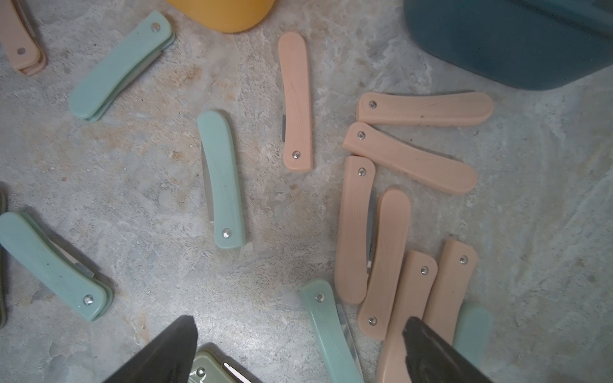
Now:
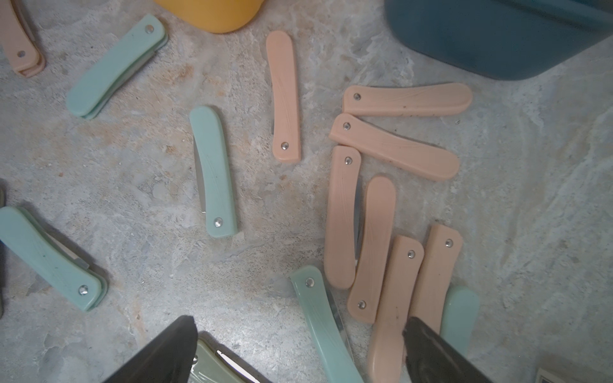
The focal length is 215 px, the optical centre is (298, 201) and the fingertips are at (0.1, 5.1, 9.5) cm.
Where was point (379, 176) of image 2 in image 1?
[393, 189]
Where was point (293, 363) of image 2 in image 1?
[301, 377]
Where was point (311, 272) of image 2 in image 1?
[321, 286]
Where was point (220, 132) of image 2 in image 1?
[229, 138]
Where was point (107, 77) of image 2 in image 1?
[112, 77]
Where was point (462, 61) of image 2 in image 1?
[482, 68]
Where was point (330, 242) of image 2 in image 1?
[342, 255]
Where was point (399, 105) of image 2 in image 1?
[417, 114]
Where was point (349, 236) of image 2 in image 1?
[361, 249]
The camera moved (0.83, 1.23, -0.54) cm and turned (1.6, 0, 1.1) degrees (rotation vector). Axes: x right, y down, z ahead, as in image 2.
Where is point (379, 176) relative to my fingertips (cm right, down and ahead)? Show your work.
In image 1: (393, 189)
Lens distortion: small
With the camera's turn undone = (393, 189) rotated by (-1.6, 0, -1.1) degrees = (393, 193)
Parallax in y = 193 − 176 = 17 px
Pixels from centre = 193 − 201 = -8 px
Depth = (focal length × move down − pixels from centre × move ahead) ÷ parallax = (215 × 1.23 − (-8) × (-0.54)) ÷ 17 = (264.45 − 4.32) ÷ 17 = 260.13 ÷ 17 = 15.3 cm
Right of the camera ≈ 5.8 cm
Down from the camera ≈ -1.6 cm
From the fingertips = (right, down, depth) − fingertips = (5.8, -1.6, 15.3) − (0.1, 5.1, 9.5) = (5.7, -6.7, 5.8) cm
Between the fingers? no
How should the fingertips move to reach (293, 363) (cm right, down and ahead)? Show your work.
In image 1: (301, 377)
Lens distortion: small
With the camera's turn undone = (301, 377) rotated by (-1.6, 0, -1.1) degrees = (305, 387)
Parallax in y = 387 − 363 = 24 px
Pixels from centre = 387 − 201 = 186 px
Depth = (focal length × move down − pixels from centre × move ahead) ÷ parallax = (215 × 1.23 − 186 × (-0.54)) ÷ 24 = (264.45 − (-100.44)) ÷ 24 = 364.89 ÷ 24 = 15.2 cm
Right of the camera ≈ -0.3 cm
Down from the camera ≈ 10.7 cm
From the fingertips = (right, down, depth) − fingertips = (-0.3, 10.7, 15.2) − (0.1, 5.1, 9.5) = (-0.4, 5.6, 5.7) cm
Between the fingers? no
